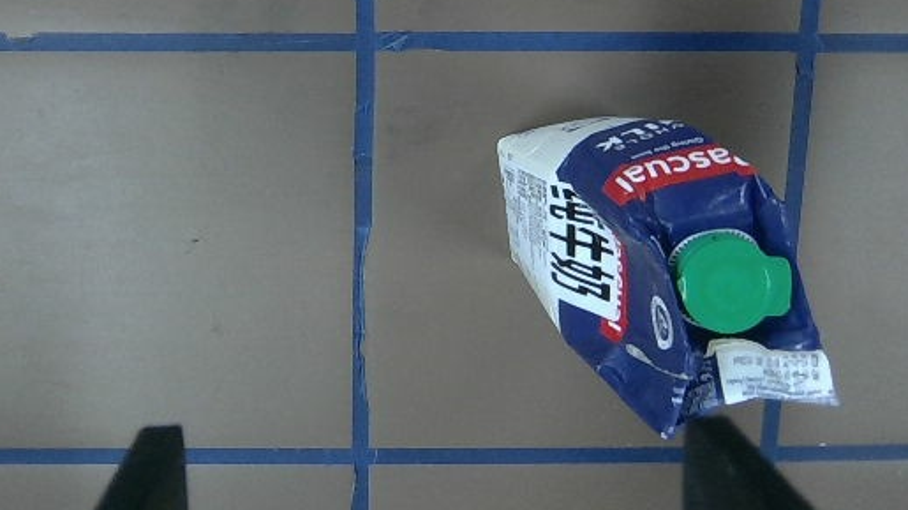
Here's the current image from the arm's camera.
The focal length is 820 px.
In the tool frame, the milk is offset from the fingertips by 8 cm to the right, 1 cm up and 11 cm forward.
